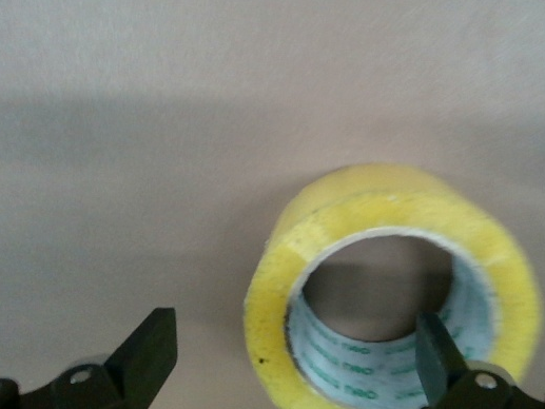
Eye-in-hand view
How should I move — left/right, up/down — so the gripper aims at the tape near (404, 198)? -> right 3.8 centimetres and up 5.8 centimetres
